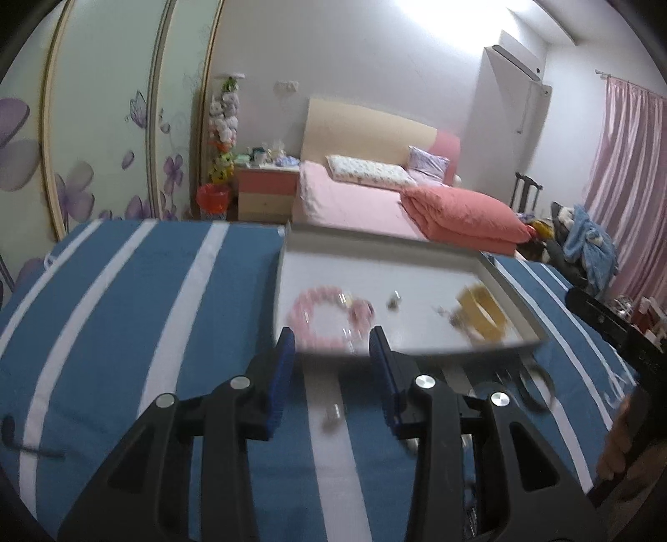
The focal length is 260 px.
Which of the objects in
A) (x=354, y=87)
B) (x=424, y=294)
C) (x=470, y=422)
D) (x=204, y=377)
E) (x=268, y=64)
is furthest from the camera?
(x=354, y=87)

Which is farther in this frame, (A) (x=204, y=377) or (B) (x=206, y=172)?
(B) (x=206, y=172)

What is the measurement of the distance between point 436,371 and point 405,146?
2.221 metres

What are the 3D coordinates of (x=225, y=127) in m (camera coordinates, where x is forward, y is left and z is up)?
(1.563, 0.800, 1.075)

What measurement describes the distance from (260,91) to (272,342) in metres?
2.124

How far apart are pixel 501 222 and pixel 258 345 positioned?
1.420m

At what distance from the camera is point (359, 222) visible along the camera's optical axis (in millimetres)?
1217

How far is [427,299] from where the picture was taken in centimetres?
31.0

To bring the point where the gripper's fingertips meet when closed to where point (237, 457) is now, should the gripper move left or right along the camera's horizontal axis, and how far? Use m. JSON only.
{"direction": "left", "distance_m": 0.023}

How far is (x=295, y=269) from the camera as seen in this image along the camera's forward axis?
31.1 cm

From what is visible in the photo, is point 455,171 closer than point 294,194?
No

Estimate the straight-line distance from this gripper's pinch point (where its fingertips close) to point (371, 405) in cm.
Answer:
9.4

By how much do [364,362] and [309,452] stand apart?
0.270 ft

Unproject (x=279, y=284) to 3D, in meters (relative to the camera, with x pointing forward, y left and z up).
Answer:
(0.236, 0.050, -0.011)

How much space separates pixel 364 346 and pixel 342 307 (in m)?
0.055

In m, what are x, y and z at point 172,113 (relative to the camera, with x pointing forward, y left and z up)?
(1.116, 0.987, 0.976)

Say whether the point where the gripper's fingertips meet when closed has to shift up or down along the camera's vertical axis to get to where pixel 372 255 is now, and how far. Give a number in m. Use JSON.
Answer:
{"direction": "up", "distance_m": 0.059}

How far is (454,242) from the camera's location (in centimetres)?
121.3

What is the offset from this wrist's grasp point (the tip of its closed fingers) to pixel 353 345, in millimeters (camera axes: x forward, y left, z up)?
(97, -19, -32)

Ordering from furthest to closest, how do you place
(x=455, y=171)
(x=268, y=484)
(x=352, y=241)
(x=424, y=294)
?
(x=455, y=171)
(x=352, y=241)
(x=424, y=294)
(x=268, y=484)

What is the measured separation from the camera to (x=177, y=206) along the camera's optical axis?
60.98 inches

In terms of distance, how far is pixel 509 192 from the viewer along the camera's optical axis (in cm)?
249.5

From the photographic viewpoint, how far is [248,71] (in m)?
1.488

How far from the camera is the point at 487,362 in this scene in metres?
0.227

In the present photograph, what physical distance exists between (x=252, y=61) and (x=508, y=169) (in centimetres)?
288.4

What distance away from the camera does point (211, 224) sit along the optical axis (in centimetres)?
36.7

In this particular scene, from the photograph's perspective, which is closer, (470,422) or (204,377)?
(470,422)
